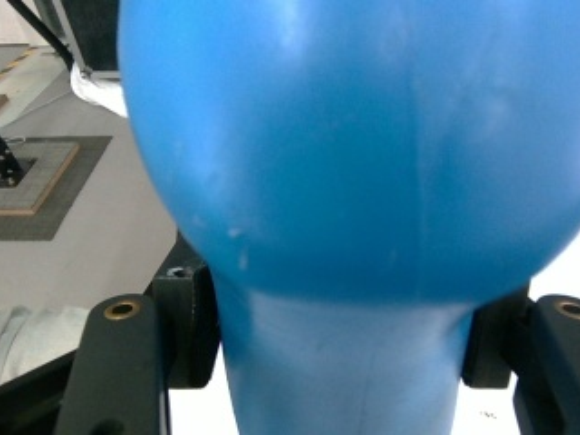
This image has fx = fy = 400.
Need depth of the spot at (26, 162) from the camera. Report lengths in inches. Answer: Approx. 60 inches.
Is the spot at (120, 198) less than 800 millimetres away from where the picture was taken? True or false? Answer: False.
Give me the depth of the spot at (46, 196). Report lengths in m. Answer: Approx. 1.40 metres.
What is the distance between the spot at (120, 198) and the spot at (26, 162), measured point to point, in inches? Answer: Approx. 19 inches.
